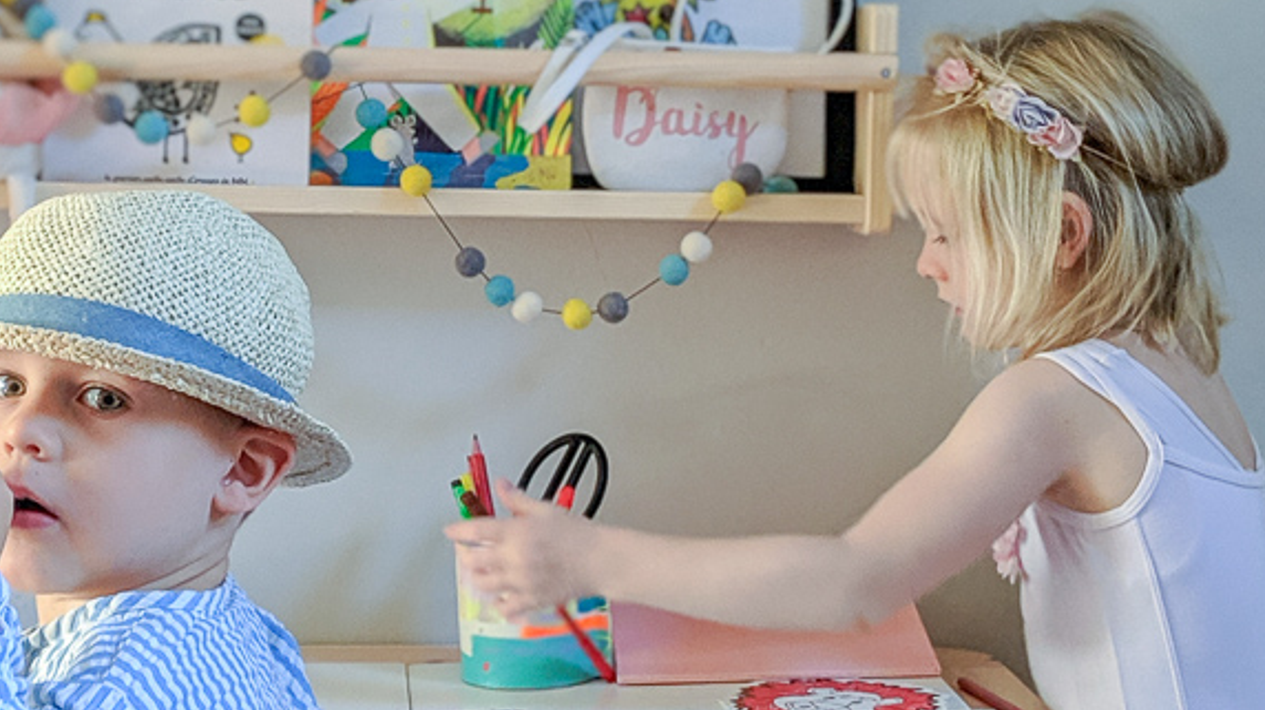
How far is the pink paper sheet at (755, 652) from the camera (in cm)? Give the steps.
Opposite edges: (613, 644), (931, 644)
Real span parallel to the image plane ≈ 25.0 cm
Span in the image = 931 - 613 = 318 px
Focal length ≈ 1990 px
Depth = focal length × real span / span in the image = 1990 × 25.0 / 318 = 156.4 cm
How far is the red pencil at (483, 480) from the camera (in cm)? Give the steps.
Opposite edges: (474, 434), (483, 516)
Real span parallel to the image plane ≈ 6.2 cm
Span in the image = √((483 - 474)² + (516 - 434)²) = 82 px
Depth = focal length × real span / span in the image = 1990 × 6.2 / 82 = 150.5 cm
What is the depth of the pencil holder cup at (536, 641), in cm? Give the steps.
Opposite edges: (459, 627), (613, 652)
Real span parallel to the image plane ≈ 12.1 cm
Span in the image = √((613 - 459)² + (652 - 627)²) = 156 px
Depth = focal length × real span / span in the image = 1990 × 12.1 / 156 = 154.4 cm
